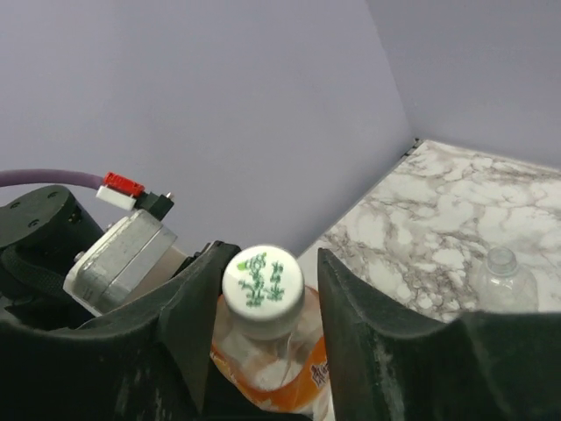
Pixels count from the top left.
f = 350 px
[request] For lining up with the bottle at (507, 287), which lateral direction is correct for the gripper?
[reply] right
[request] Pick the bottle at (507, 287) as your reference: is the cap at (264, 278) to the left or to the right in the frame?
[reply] left
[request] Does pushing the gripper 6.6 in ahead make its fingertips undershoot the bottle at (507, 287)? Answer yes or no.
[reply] no
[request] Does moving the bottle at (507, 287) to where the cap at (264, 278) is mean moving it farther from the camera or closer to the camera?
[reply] closer
